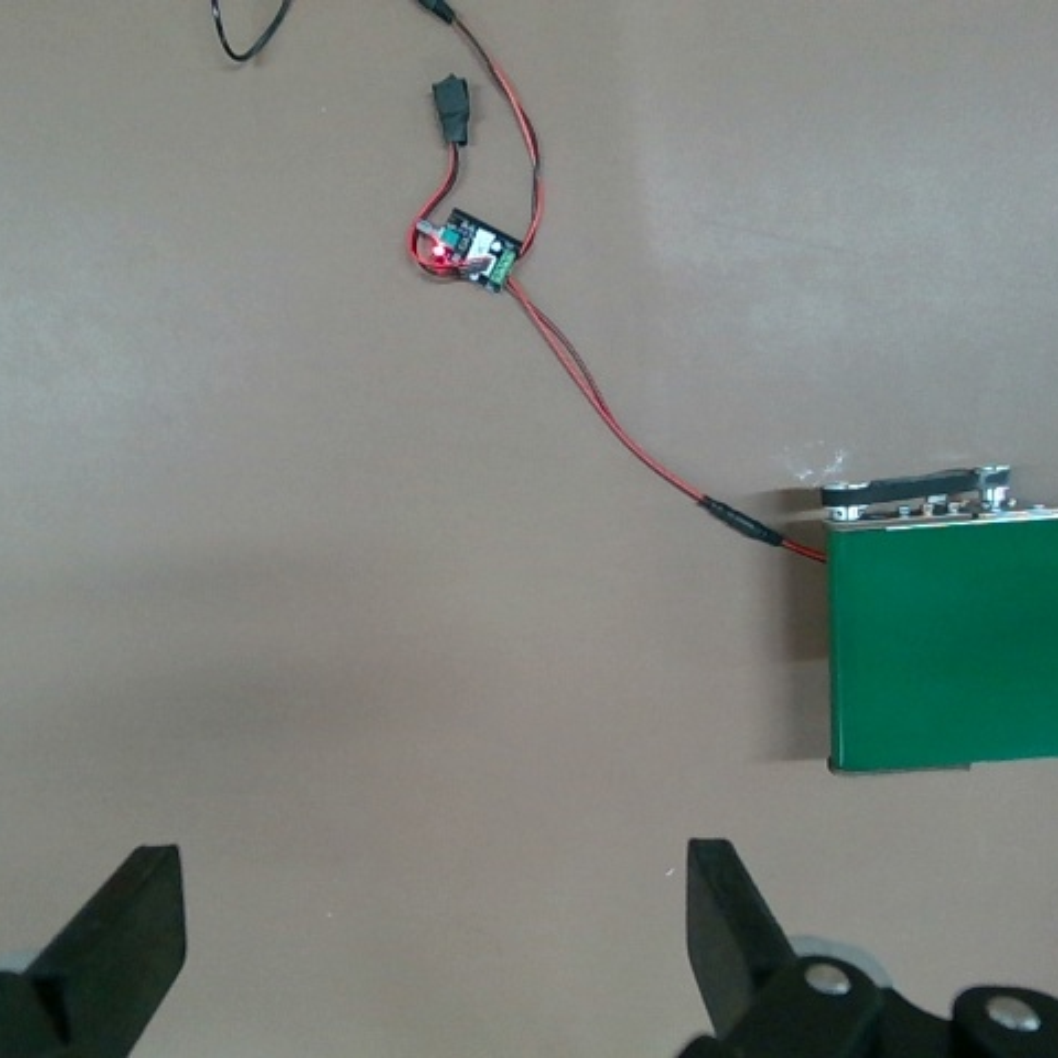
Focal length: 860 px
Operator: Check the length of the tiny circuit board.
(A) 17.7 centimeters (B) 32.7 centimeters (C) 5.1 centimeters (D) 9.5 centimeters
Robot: C
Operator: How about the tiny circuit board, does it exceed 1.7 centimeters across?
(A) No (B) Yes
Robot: B
